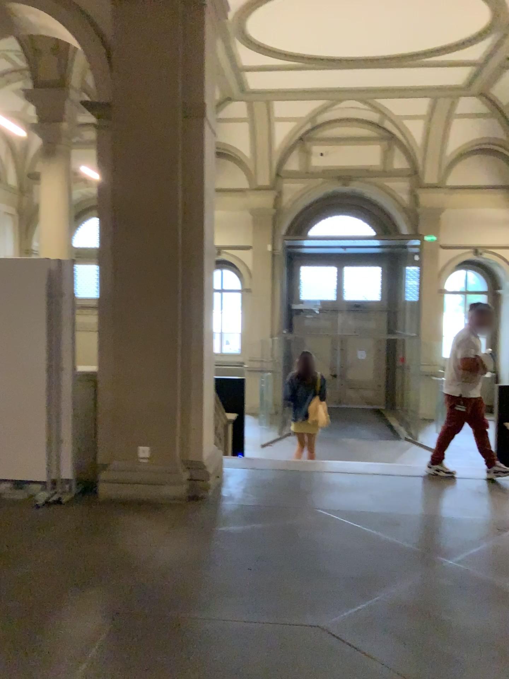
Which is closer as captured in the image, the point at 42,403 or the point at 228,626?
the point at 228,626

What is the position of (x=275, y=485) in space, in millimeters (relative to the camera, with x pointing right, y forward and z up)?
(174, 4879, -1275)

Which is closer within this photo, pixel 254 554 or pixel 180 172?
pixel 254 554

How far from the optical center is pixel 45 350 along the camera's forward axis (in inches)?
179

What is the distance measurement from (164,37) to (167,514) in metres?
3.72

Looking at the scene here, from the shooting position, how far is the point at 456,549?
11.9 ft

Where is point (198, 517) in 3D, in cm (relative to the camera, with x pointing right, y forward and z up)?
(-42, 415, -132)

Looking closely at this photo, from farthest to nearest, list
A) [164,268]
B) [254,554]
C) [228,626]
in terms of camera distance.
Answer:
[164,268], [254,554], [228,626]

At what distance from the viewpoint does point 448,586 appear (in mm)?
3160

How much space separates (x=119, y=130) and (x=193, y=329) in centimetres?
169

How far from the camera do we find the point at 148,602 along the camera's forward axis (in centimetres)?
296

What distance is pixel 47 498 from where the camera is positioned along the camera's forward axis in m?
4.43

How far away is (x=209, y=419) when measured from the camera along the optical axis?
4.91m

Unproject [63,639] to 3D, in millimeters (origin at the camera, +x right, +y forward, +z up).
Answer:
(-891, 2627, -1400)

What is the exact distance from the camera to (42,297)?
14.9 ft

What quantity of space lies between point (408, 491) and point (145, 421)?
2267 mm

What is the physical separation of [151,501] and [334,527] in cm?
146

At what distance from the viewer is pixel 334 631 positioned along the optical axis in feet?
8.95

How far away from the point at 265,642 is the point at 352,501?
6.58 ft

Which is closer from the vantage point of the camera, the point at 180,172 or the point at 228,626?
the point at 228,626

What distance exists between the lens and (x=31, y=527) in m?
3.95

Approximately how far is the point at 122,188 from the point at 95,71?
38.3 inches

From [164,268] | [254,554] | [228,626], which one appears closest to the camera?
[228,626]
